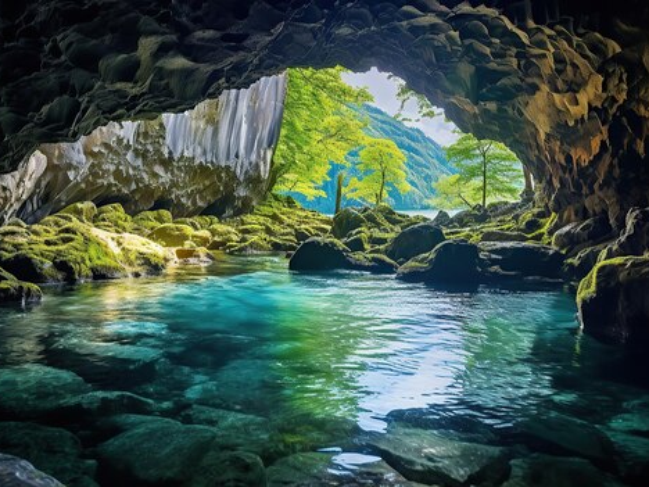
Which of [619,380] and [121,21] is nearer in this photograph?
[619,380]

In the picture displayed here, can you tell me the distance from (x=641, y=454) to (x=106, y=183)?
2169 cm

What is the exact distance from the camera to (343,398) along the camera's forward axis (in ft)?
18.7

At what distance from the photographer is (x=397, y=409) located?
213 inches

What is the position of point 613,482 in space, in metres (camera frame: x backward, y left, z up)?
(-3.89, -2.27, -1.87)

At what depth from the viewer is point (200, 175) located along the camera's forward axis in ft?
90.4

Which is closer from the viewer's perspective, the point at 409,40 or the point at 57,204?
the point at 409,40

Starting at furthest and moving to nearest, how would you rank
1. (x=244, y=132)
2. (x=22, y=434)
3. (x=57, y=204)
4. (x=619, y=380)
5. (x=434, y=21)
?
1. (x=244, y=132)
2. (x=57, y=204)
3. (x=434, y=21)
4. (x=619, y=380)
5. (x=22, y=434)

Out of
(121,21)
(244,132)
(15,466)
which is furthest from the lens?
(244,132)

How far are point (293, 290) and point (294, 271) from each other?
14.3 feet

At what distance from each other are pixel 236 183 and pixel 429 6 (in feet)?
70.8

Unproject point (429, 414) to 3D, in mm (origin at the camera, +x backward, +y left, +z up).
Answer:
(-5305, -1103, -1795)

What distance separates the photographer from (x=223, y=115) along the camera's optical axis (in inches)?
1058

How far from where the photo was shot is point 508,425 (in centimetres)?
501

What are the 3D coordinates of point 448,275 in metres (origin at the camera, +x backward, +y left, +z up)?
(-16.19, -4.00, -1.03)

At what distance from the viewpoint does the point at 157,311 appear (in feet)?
35.1

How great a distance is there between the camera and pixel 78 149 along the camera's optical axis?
61.8 feet

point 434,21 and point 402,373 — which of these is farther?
point 434,21

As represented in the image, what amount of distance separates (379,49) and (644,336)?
10.2 meters

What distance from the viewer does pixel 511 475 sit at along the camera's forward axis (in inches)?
157

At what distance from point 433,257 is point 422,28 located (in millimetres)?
7355

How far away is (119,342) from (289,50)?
327 inches

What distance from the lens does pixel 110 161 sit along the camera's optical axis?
2133 cm
